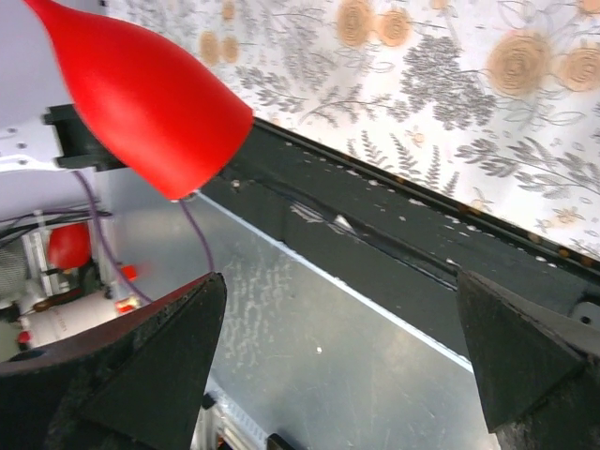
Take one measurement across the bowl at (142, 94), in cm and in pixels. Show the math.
Real size ≈ 6.7 cm
Edges: (86, 124), (165, 38)
Size in pixels = sqrt((165 - 86)^2 + (124 - 38)^2) = 117 px
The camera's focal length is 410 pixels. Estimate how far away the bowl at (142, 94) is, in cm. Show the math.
Depth = focal length * real size / size in pixels = 410 * 6.7 / 117 = 23.5 cm
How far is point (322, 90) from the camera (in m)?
0.390
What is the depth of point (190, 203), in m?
0.592
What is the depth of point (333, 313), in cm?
46.0
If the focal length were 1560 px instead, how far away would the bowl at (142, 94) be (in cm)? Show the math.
Depth = focal length * real size / size in pixels = 1560 * 6.7 / 117 = 89.3 cm
